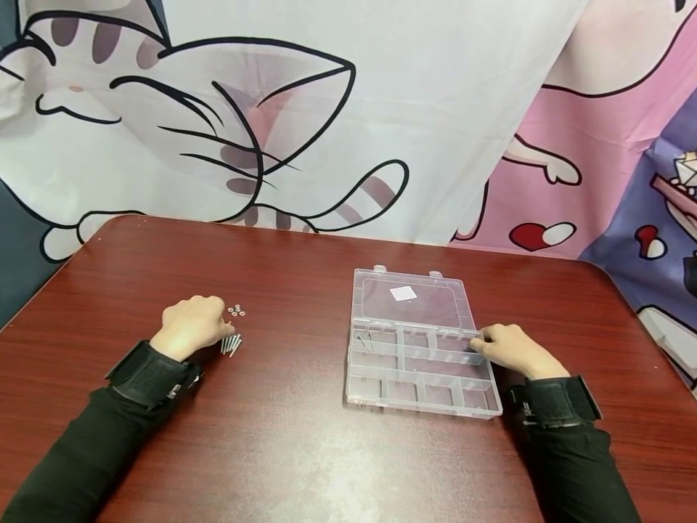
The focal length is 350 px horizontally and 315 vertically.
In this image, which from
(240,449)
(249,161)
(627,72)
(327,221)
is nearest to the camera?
(240,449)

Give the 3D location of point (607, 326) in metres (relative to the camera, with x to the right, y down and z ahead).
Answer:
(0.439, 0.122, 0.613)

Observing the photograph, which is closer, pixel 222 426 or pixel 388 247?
pixel 222 426

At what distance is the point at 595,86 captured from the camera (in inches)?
18.52

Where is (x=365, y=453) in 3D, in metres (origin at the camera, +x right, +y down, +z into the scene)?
(0.020, 0.251, 0.409)

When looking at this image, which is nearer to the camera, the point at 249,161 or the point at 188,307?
the point at 188,307

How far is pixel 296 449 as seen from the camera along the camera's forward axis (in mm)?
405

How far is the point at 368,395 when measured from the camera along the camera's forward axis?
0.465 metres

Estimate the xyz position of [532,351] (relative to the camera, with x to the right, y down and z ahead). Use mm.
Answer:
(229, 124, 445)

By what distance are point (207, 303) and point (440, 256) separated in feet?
1.626

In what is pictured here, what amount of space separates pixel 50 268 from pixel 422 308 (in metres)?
0.736

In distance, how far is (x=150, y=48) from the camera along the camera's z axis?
0.458 metres

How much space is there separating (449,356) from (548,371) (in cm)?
12.6

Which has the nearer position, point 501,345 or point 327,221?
point 501,345

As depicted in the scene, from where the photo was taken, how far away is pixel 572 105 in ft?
1.654

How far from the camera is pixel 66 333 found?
1.574 feet

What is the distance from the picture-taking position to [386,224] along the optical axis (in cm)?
68.1

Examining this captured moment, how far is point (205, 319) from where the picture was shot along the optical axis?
395mm

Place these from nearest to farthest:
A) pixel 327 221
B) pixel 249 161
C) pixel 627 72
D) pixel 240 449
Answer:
pixel 240 449 < pixel 627 72 < pixel 249 161 < pixel 327 221

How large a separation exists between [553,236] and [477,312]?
240 mm

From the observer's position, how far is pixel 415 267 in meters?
0.703

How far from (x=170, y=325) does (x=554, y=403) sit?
0.433 metres

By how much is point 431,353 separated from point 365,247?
28.5cm
